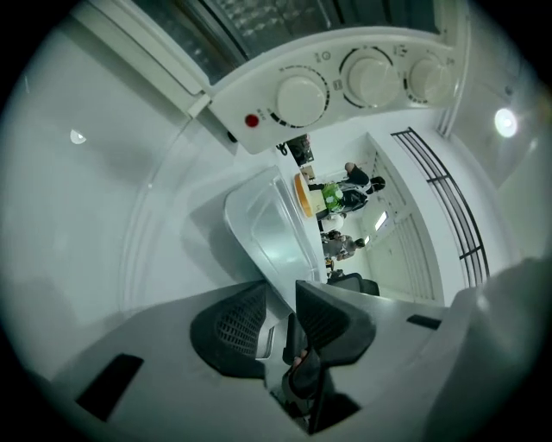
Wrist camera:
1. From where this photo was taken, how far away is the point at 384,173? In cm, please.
Approx. 276.4 centimeters.
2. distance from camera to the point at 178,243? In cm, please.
Approx. 6.8 centimeters.
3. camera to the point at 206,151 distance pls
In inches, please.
Approx. 4.1 inches.
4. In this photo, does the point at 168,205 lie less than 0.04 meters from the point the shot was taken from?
No.
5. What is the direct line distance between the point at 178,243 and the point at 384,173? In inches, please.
Approx. 162.4 inches.
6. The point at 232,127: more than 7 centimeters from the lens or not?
Yes.
